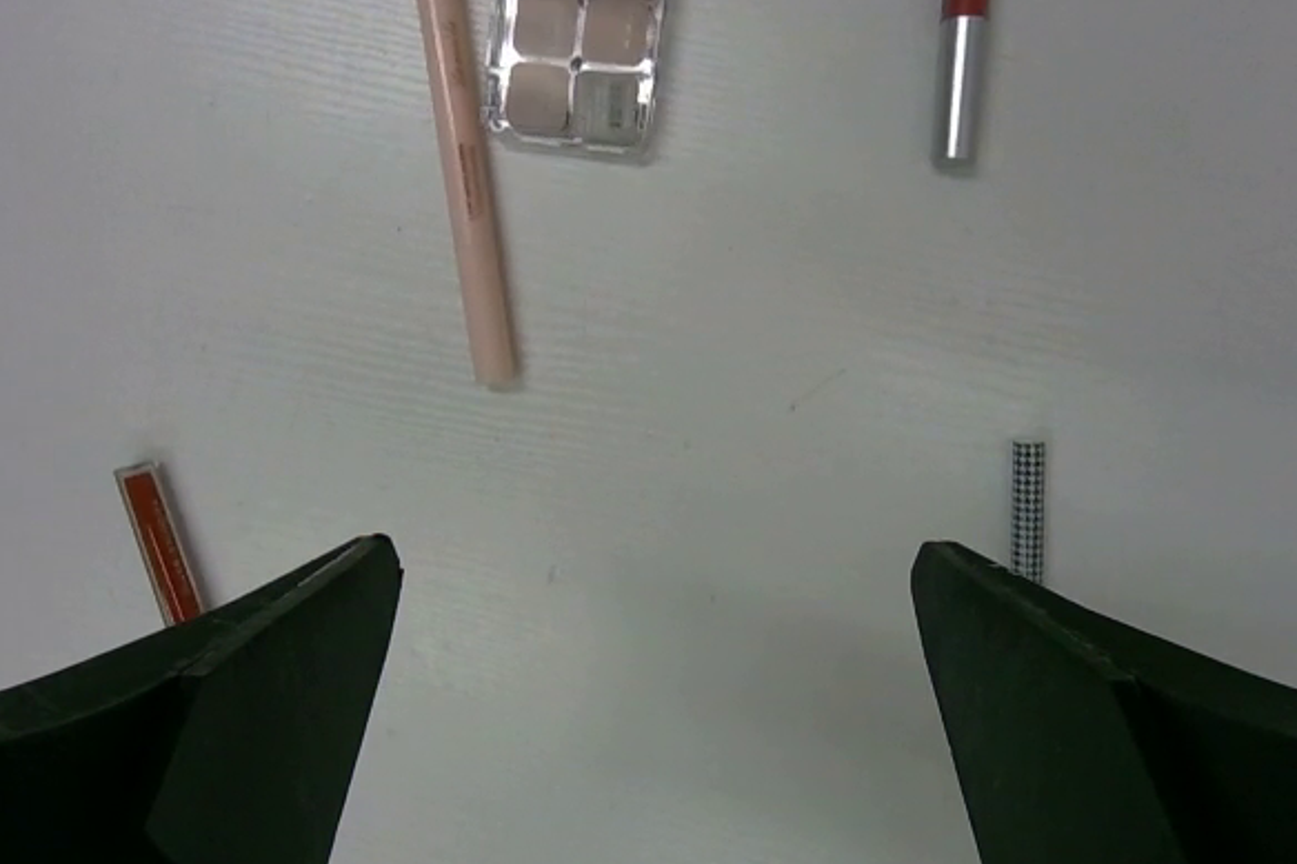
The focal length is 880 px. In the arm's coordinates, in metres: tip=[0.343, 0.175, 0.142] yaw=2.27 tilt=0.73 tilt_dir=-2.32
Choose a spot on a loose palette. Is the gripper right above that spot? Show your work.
Loose palette: at (582, 29)
Where the gripper would land: (702, 447)
Gap right in the image ≈ -0.035 m
Gap up in the image ≈ 0.128 m
Image right, in the arm's axes = (cos(yaw), sin(yaw)) = (cos(2.27), sin(2.27)) = (-0.644, 0.765)
Image up, in the arm's axes = (-sin(yaw), cos(yaw)) = (-0.765, -0.644)
Move = gap right × image right + gap up × image up = -0.035 × (-0.644, 0.765) + 0.128 × (-0.765, -0.644) = (-0.075, -0.109) m
Goal = tip + move = (0.343, 0.175) + (-0.075, -0.109) = (0.268, 0.066) m
Distance to move = √((-0.075)² + (-0.109)²) = 0.132 m
Lined up (within 0.02 m)? 0.132 ≥ 0.02, so no
